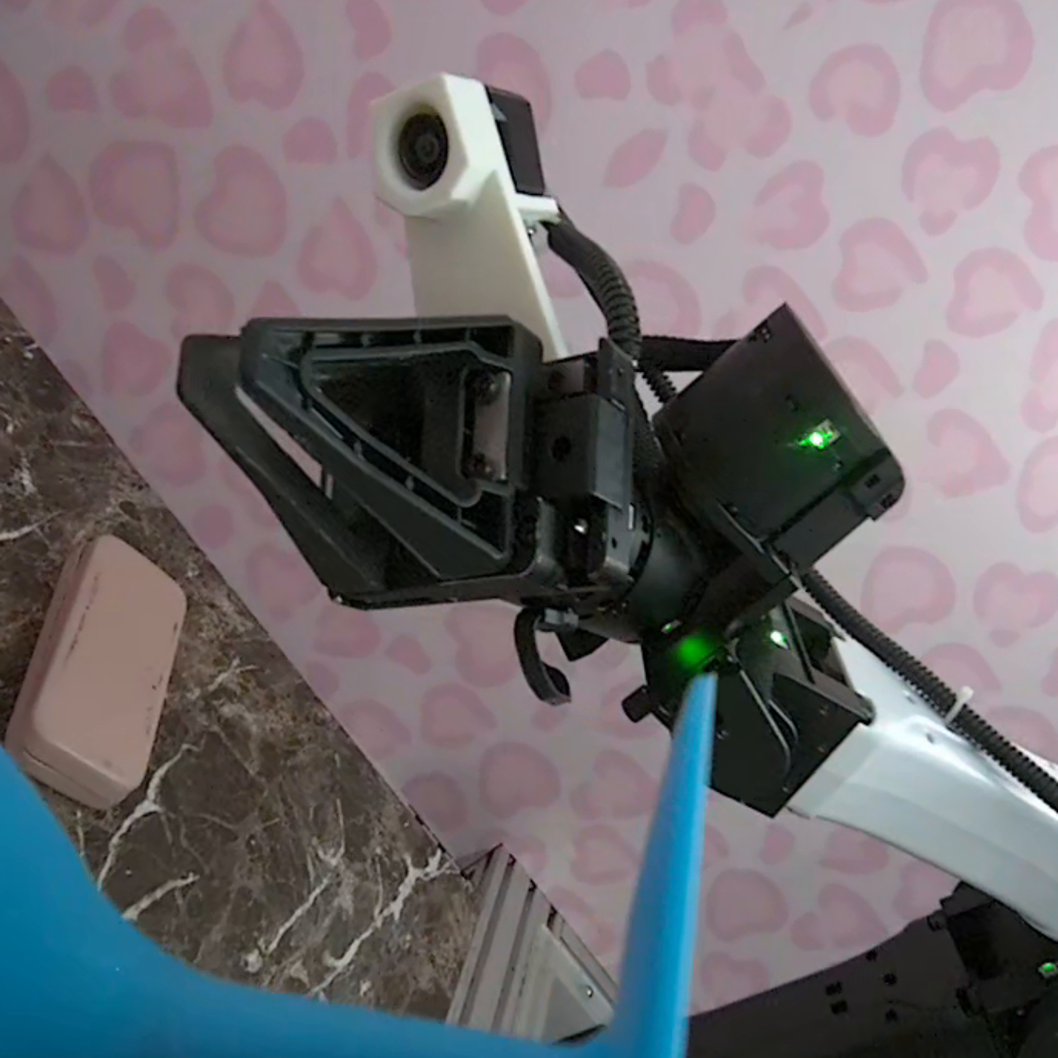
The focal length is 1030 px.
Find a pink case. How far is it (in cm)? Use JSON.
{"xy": [83, 731], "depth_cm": 53.9}
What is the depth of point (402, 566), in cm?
28.5
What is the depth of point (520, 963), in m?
0.828
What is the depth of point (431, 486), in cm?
26.1
